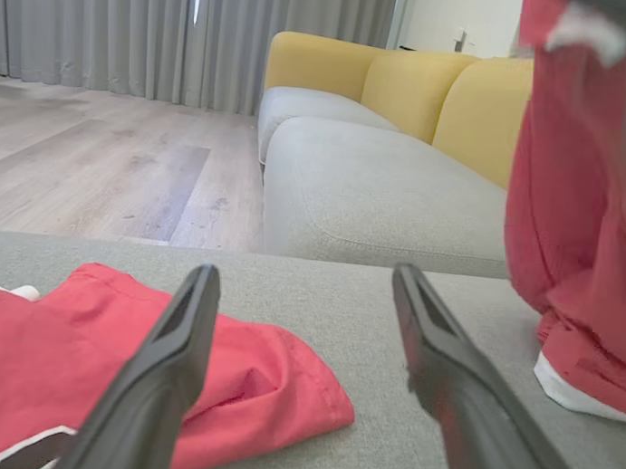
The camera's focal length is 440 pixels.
Could you tell me how far apart point x=234, y=129 and the garment at x=593, y=261 really are? Use mm.
=> 2816
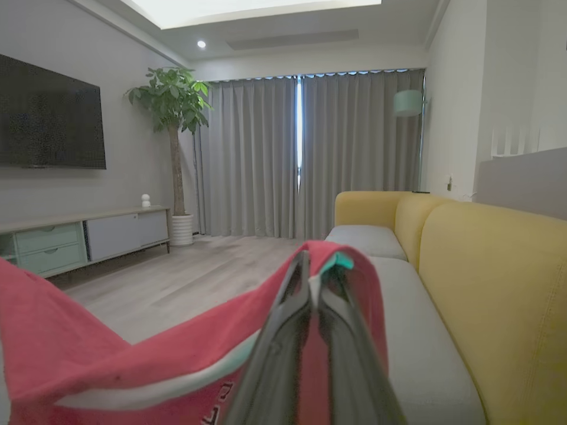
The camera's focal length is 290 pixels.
Could you tell me how far apart the yellow backrest at x=554, y=296 and point x=463, y=122 really are? Use mm.
=> 1677
